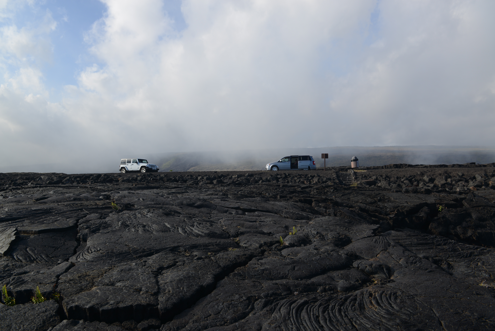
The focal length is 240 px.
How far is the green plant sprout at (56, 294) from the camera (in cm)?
395.3
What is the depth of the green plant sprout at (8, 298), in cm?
392.8
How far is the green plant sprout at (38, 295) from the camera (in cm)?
393.8
